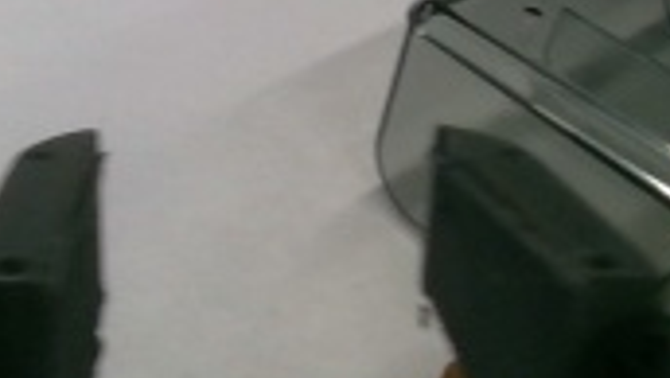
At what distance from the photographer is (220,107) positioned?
0.664 ft

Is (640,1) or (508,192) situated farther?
(640,1)

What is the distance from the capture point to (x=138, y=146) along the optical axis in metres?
0.19

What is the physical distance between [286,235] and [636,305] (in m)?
0.11

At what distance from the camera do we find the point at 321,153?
7.83 inches

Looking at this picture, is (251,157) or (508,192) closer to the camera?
(508,192)

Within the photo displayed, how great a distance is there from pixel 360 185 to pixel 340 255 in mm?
21

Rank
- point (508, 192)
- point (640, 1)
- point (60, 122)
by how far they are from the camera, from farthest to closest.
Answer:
point (640, 1) > point (60, 122) > point (508, 192)

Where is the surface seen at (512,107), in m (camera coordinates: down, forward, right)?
(-0.014, 0.155, 0.030)

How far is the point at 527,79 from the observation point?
15.4 cm

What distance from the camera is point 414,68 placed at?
0.546 ft

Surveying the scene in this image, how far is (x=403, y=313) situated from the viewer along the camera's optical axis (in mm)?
172

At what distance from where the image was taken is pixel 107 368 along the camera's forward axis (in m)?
0.15

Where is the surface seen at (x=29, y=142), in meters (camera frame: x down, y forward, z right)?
(-0.010, 0.182, -0.069)

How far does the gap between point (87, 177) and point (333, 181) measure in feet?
0.36

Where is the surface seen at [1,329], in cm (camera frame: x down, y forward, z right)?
(1.2, 6.9, -2.8)

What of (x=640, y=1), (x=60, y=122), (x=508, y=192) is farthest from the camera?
(x=640, y=1)

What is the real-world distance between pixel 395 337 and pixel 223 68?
0.08m

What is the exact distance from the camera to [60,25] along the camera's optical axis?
0.21 m

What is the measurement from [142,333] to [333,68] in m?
0.10

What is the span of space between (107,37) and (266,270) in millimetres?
83

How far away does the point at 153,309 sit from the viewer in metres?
0.16
